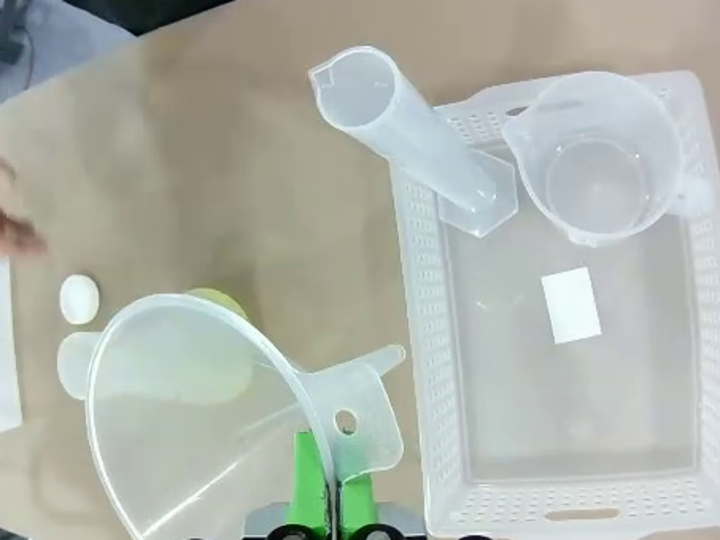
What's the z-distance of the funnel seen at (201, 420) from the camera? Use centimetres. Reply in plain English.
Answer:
The funnel seen at (201, 420) is at a depth of 19.1 cm.
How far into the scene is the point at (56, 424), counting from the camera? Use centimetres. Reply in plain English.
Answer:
In this image, the depth of the point at (56, 424) is roughly 60.5 cm.
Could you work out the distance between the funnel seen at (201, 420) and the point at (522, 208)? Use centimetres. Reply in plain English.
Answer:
The distance separating the funnel seen at (201, 420) and the point at (522, 208) is roughly 31.0 cm.
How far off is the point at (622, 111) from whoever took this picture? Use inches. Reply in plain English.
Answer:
The distance between the lens and the point at (622, 111) is 14.0 in.
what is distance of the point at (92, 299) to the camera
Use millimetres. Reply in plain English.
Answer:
The point at (92, 299) has a depth from the camera of 570 mm.
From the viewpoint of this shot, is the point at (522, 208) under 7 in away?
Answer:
Nope
